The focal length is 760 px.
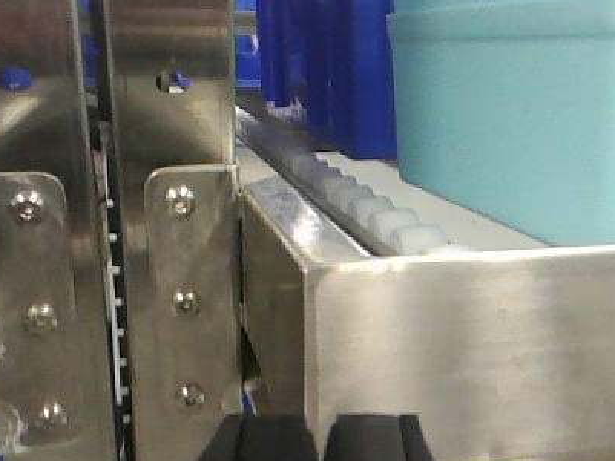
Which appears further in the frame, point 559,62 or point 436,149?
point 436,149

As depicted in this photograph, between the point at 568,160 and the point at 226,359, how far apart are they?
0.173 m

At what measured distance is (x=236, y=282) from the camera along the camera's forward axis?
341 mm

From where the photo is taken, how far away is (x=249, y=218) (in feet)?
1.006

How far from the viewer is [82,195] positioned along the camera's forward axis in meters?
0.306

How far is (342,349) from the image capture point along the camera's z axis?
216 mm

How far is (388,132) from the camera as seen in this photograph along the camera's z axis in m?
0.539

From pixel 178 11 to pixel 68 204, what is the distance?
8.9 centimetres

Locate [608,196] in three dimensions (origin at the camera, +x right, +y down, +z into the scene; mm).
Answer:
(107, -12, 271)

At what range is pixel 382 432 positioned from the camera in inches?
3.94

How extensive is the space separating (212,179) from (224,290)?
5.2 centimetres

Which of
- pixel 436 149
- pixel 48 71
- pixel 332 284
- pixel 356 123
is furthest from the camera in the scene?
pixel 356 123

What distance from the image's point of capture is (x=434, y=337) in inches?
8.69

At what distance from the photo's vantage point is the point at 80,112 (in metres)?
0.297

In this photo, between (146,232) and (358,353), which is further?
(146,232)

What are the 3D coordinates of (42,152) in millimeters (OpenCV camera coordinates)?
(-103, -30, 296)

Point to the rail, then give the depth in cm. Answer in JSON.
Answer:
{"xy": [554, 357], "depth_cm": 23.0}

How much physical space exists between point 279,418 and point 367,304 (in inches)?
4.33

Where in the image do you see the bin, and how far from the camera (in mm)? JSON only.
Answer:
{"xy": [598, 85], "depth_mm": 282}
